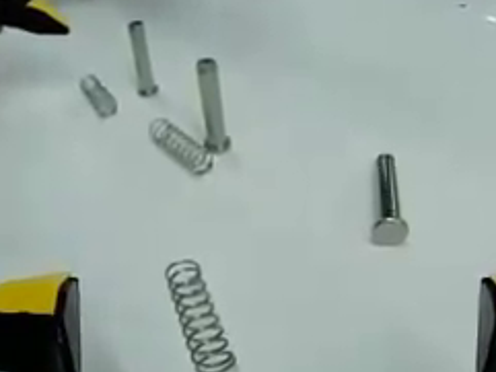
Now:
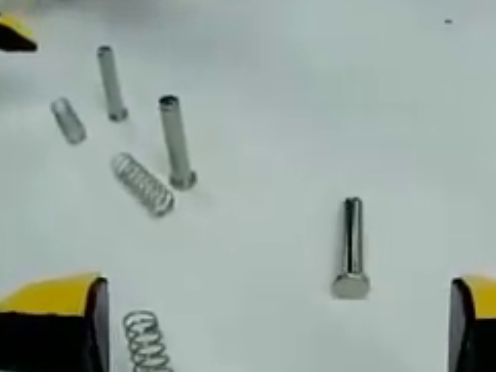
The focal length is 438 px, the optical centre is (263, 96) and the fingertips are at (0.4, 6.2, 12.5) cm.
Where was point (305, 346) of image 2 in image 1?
[346, 291]
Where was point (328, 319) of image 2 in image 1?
[365, 266]
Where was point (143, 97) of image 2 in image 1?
[174, 68]
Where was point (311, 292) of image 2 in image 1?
[348, 241]
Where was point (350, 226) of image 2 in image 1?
[384, 179]
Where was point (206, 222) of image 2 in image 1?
[242, 183]
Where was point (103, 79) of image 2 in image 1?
[134, 54]
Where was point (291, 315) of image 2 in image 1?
[326, 264]
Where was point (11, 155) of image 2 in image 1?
[41, 131]
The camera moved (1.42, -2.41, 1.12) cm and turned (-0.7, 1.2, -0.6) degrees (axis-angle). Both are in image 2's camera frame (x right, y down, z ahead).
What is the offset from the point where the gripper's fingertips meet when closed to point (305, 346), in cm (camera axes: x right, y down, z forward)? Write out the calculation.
In image 1: (346, 291)
Lens distortion: too large to triangulate
Estimated depth ~ 16.4 cm
Right of the camera ~ 1.8 cm
Down from the camera ~ 10.7 cm
From the fingertips = (right, down, depth) - fingertips = (1.8, 10.7, 16.4) - (0.4, 6.2, 12.5) = (1.4, 4.5, 3.9) cm
Between the fingers? no
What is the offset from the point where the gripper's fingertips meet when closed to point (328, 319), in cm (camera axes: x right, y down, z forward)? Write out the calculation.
In image 1: (365, 266)
Lens distortion: too large to triangulate
Estimated depth ~ 17.6 cm
Right of the camera ~ 2.9 cm
Down from the camera ~ 10.0 cm
From the fingertips = (right, down, depth) - fingertips = (2.9, 10.0, 17.6) - (0.4, 6.2, 12.5) = (2.5, 3.8, 5.1) cm
Between the fingers? no
